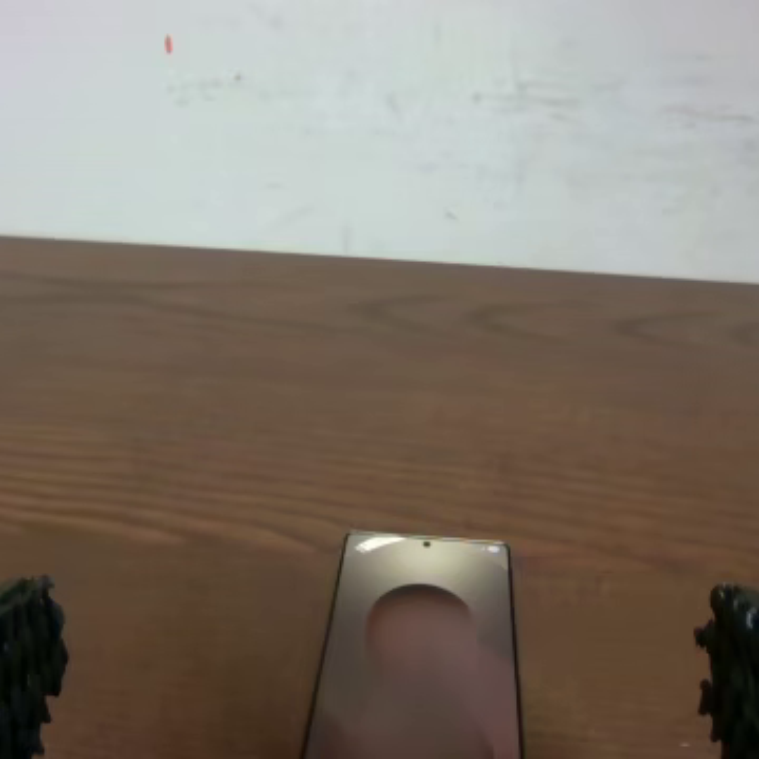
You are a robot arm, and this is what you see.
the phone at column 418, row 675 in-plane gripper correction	0.9 cm right; 14.5 cm down
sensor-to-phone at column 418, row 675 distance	26.3 cm
